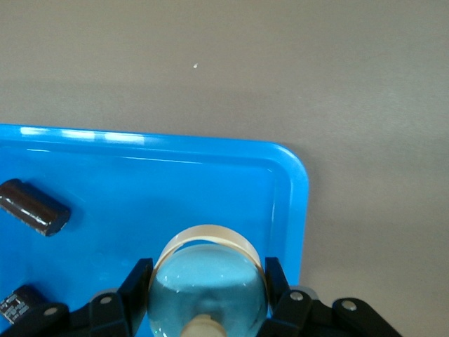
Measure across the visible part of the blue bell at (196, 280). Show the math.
Actual size ~ 5.7 cm
Edge pixels: (150, 280), (266, 280)
Apparent size = 266 - 150 = 116 px
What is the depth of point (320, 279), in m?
0.26
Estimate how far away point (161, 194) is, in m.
0.26
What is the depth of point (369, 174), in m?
0.24
